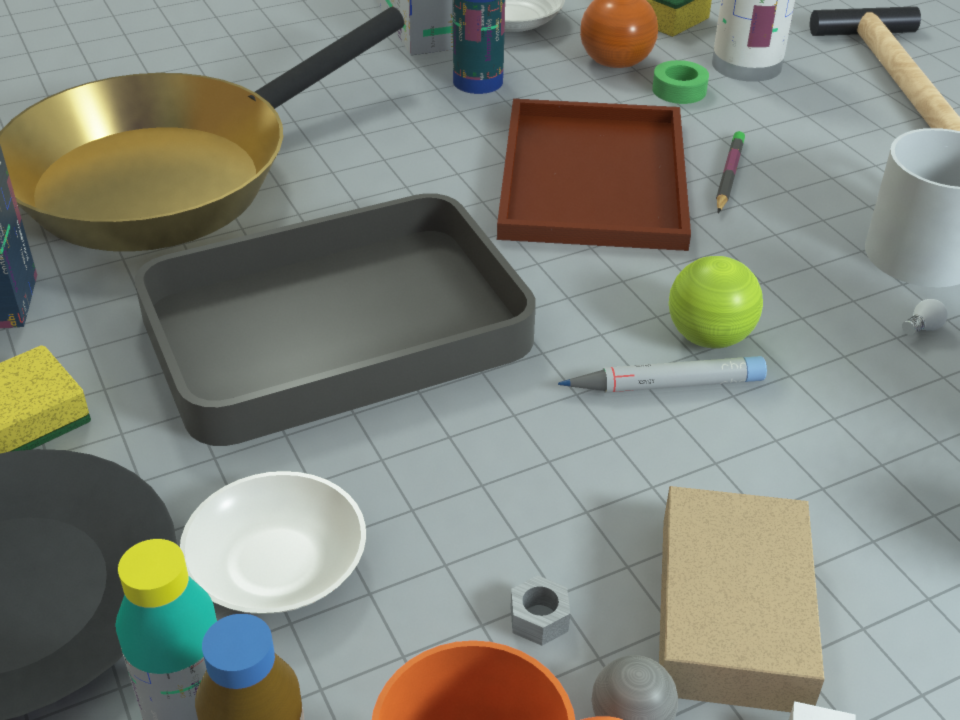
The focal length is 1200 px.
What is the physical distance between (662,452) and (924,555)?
0.17m

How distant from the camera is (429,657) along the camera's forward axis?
553 millimetres

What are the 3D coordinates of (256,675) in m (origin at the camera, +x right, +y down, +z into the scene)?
(-0.096, 0.136, 0.519)

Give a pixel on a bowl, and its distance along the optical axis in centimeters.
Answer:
[273,542], 73.1 centimeters

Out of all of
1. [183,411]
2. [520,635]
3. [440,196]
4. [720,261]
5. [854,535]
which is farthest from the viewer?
[440,196]

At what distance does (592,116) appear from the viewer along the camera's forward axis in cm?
112.5

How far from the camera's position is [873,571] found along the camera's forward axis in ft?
2.38

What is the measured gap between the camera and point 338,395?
0.81 m

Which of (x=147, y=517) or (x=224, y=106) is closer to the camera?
(x=147, y=517)

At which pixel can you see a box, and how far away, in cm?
(739, 600), 66.4 cm

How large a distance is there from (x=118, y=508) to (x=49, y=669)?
0.12 metres

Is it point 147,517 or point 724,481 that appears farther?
point 724,481

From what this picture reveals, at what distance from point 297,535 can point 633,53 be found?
2.137 ft

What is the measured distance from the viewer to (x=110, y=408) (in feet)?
2.71

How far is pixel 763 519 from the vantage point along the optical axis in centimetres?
71.0

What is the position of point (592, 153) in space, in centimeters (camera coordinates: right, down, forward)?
(10.1, -18.5, 107.9)

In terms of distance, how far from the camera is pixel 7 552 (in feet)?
2.37

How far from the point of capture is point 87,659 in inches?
25.74

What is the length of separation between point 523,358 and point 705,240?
21.4cm
